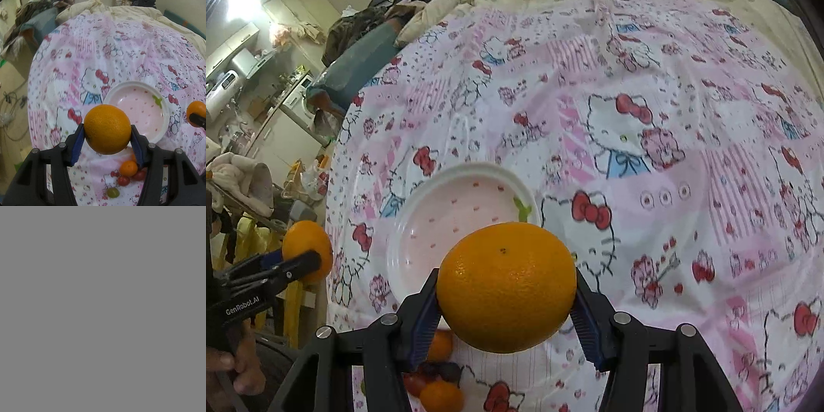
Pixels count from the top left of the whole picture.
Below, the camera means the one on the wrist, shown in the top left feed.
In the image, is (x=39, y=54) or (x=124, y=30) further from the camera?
(x=124, y=30)

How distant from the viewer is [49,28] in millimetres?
321

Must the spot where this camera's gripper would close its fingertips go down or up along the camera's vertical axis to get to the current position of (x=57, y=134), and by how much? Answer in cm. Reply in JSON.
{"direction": "down", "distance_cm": 4.5}

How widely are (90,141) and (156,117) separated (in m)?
0.240

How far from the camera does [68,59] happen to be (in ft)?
1.050

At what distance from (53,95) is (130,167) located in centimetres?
27.4

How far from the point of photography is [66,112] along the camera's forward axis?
0.772ft

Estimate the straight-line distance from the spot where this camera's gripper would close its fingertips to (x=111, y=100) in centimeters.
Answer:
14.5

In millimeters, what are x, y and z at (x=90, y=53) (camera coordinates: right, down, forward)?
(-52, -199, 352)

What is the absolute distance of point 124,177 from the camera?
0.589 feet

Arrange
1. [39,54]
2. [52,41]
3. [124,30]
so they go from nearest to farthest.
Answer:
[39,54] → [52,41] → [124,30]

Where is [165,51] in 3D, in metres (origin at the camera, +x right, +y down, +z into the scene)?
(0.304, -0.249, 0.356)

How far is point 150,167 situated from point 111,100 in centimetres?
22.9

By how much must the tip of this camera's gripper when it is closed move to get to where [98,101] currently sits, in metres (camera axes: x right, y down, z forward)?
(-0.016, -0.038, 0.141)

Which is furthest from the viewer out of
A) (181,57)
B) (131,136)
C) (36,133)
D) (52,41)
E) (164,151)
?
(181,57)

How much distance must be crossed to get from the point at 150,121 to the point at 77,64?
30.8 centimetres

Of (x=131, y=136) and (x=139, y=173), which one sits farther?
(x=139, y=173)

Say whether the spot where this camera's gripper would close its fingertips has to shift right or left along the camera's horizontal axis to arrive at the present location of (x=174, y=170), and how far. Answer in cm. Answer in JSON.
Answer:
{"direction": "right", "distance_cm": 4.5}

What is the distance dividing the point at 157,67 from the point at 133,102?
20.1 centimetres

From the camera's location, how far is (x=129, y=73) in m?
0.312

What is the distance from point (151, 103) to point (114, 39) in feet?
0.998

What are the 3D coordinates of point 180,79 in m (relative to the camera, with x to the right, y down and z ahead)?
(0.331, -0.102, 0.314)

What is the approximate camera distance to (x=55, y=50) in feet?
1.032

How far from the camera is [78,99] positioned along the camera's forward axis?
268 mm

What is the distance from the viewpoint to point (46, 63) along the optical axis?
0.298 metres

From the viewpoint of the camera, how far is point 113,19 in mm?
550

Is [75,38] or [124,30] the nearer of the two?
[75,38]
